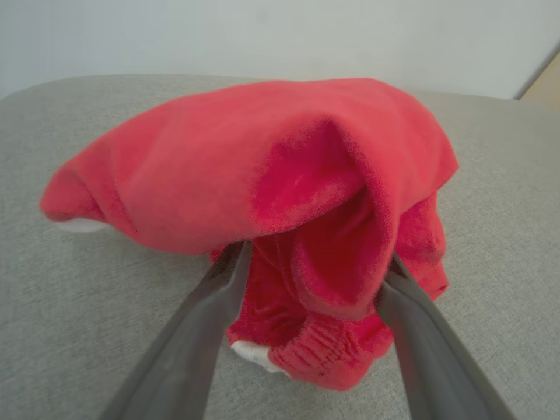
[request] Which of pixel (x=75, y=327) or pixel (x=528, y=81) is the shorter distance from the camera?
[reply] pixel (x=75, y=327)
[request] What is the depth value of pixel (x=352, y=72)? Roughly is fine.
[reply] 55 cm
[request] Does pixel (x=454, y=277) sit beyond the 10 cm mark from the camera? Reply YES or NO.
[reply] YES
[request] Of pixel (x=427, y=44) and pixel (x=19, y=191), which lies nearer to the camera?
[reply] pixel (x=19, y=191)
[request] How far apart are pixel (x=75, y=327) and pixel (x=427, y=44) in real space, point to point? Roughly is fine.
[reply] 71 cm
[request] Measure the straight-line distance from pixel (x=19, y=191) to pixel (x=497, y=38). Roughly is fine.
[reply] 88 cm
[request] Estimate the camera's range to pixel (x=497, y=38). Roughly is fine.
[reply] 62 cm
[request] How far does pixel (x=528, y=81) sit from pixel (x=454, y=277)? Roughly is fine.
[reply] 96 cm
